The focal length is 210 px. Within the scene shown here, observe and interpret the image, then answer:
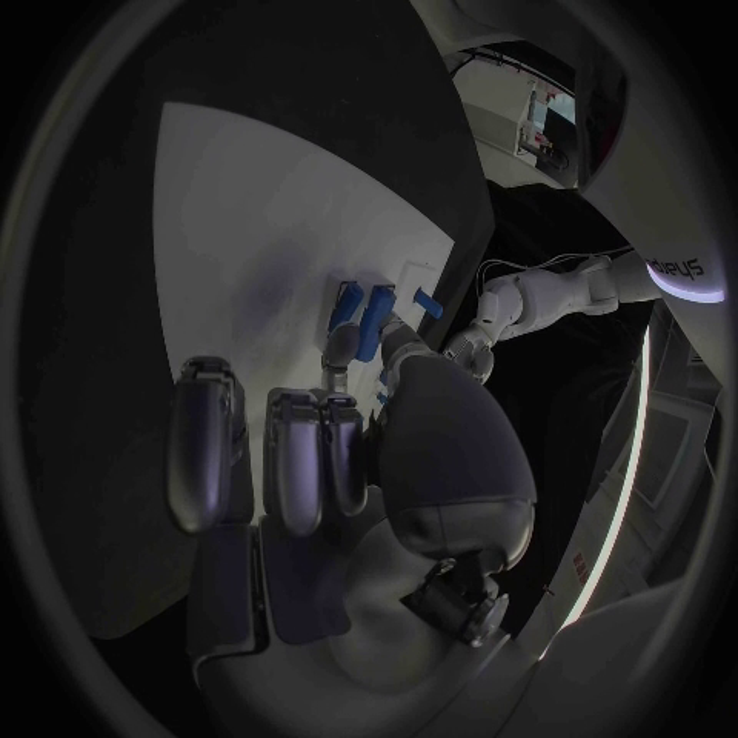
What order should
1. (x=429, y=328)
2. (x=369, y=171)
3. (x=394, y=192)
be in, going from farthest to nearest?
1. (x=429, y=328)
2. (x=394, y=192)
3. (x=369, y=171)

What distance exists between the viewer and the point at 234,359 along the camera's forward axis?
12.2 cm

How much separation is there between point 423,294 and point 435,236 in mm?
72

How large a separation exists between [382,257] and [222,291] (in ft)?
0.488

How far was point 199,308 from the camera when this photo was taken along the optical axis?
0.289 ft

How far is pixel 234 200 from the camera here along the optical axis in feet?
0.251

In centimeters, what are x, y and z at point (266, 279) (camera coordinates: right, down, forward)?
(-6.0, -4.4, 11.4)

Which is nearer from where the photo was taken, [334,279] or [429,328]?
[334,279]

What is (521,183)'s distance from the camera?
93.5 centimetres

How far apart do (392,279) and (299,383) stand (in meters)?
0.140

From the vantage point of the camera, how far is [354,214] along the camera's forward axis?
0.463 feet

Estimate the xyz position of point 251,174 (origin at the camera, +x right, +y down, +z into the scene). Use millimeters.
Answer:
(-55, -77, 76)

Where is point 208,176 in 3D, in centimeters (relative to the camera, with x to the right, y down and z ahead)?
(-7.0, -6.9, 6.1)

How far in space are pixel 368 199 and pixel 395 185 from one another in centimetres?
3.7

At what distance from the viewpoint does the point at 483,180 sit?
0.982ft

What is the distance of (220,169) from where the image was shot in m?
0.064

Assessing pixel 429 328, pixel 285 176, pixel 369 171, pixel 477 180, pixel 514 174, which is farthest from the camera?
pixel 514 174

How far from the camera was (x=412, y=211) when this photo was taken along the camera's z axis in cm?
19.3

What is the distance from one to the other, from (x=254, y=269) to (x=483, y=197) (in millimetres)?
477

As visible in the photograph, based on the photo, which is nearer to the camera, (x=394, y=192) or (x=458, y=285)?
(x=394, y=192)

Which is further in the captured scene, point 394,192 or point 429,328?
point 429,328

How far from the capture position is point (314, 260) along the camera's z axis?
13.6 centimetres

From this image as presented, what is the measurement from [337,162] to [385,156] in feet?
0.162
